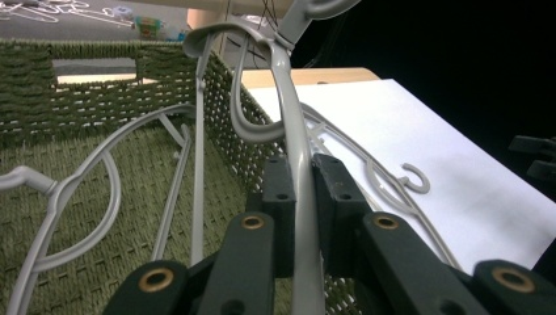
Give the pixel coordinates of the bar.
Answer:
(298, 183)

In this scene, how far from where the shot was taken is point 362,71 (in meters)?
0.84

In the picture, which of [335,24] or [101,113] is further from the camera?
[335,24]

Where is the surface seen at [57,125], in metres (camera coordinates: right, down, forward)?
(-0.263, -0.039, 0.335)

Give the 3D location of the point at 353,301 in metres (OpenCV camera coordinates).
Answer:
(0.065, 0.125, 0.247)

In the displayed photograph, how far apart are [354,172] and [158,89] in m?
0.33

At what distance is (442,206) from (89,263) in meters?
0.51

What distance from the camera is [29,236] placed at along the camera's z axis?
257mm

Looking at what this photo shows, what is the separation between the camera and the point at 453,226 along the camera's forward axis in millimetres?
457

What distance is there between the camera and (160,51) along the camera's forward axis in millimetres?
350

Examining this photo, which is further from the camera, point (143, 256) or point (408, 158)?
point (408, 158)

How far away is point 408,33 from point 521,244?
3.550 ft

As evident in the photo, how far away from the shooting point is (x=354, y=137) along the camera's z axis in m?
0.55

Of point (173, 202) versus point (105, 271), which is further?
point (173, 202)

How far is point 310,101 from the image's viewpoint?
0.59 m

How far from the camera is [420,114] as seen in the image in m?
0.72

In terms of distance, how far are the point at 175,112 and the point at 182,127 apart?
2.6cm

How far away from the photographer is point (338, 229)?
78mm
